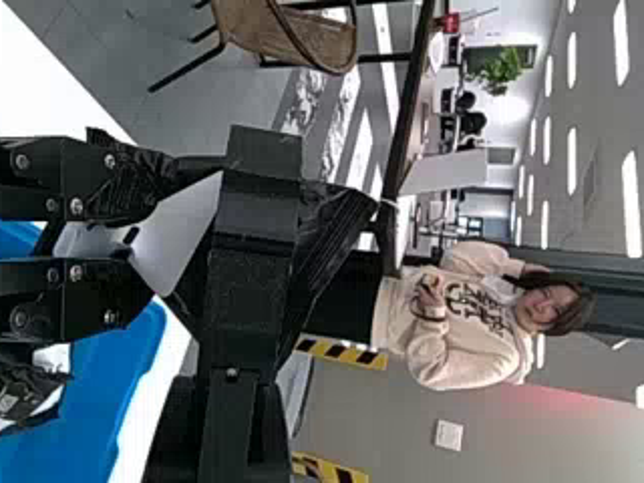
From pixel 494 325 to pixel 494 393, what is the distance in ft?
2.935

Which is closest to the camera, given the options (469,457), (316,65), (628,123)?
(316,65)

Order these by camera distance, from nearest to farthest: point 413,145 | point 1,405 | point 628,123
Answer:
point 1,405, point 413,145, point 628,123

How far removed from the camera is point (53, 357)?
1.343 feet

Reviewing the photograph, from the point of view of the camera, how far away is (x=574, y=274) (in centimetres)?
174.4

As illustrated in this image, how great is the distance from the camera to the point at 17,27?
1.287ft

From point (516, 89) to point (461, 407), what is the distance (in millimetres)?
7909

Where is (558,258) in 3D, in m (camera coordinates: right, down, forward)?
(0.966, 0.070, 1.828)

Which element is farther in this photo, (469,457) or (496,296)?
(469,457)

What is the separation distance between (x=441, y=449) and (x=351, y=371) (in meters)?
0.597

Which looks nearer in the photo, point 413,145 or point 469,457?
point 413,145

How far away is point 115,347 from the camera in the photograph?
0.507 metres

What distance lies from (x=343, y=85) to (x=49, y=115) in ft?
11.969

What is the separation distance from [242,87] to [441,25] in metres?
1.016

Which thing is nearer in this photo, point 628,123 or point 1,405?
point 1,405

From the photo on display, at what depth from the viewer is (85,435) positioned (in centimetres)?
46.5

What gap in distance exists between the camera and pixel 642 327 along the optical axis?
1670 millimetres

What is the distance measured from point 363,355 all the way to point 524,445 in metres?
0.885

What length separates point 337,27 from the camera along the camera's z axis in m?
1.537

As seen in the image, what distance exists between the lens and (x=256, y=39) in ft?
4.636

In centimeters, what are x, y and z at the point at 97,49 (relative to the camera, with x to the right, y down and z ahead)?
(-72.9, -62.5, 136.6)

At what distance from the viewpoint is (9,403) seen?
0.336 m

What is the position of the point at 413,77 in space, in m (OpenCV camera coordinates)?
(0.325, -0.589, 1.572)
